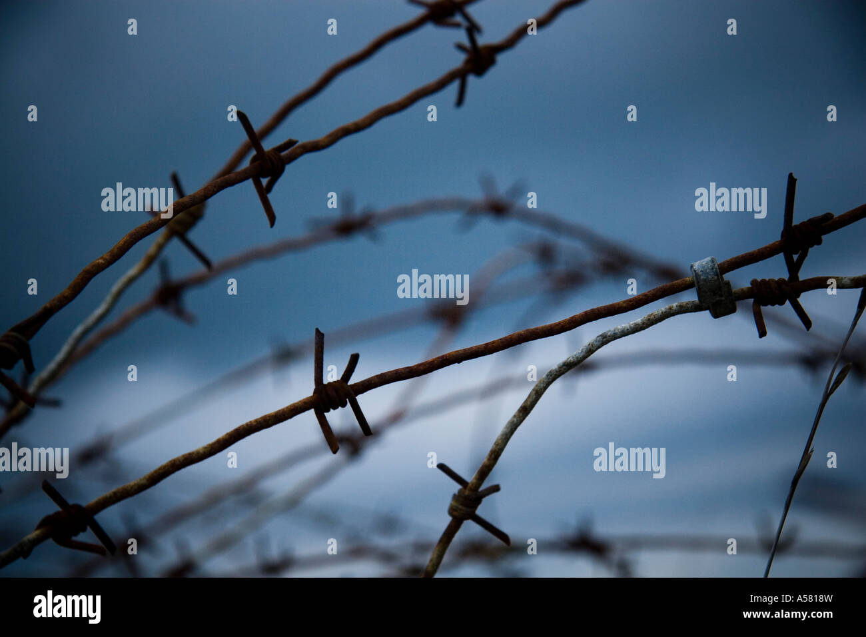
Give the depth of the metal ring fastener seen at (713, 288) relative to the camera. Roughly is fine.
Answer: 22 cm
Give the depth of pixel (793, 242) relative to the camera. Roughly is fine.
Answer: 22 cm
